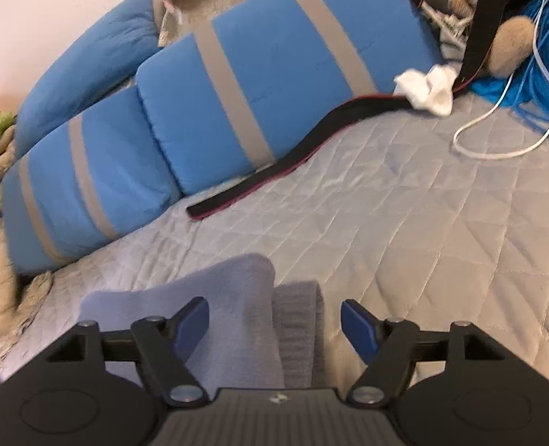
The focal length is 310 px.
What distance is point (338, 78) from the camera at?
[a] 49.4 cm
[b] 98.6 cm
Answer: [a]
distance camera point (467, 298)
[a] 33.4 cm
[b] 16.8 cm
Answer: [b]
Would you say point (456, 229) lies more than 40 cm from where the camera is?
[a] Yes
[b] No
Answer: [b]
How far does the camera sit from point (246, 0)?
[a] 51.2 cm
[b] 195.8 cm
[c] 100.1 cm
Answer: [a]
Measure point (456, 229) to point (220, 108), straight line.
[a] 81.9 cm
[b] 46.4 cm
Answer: [b]
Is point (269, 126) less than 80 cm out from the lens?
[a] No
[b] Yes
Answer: [b]
